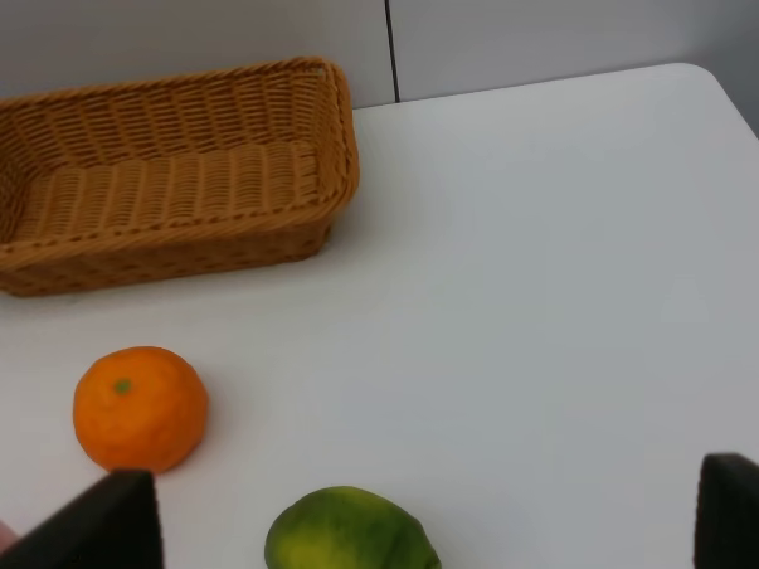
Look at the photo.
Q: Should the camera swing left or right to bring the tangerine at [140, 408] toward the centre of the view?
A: Left.
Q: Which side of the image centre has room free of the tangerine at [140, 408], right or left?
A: Right.
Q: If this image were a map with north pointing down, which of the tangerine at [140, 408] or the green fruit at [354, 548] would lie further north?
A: The green fruit.
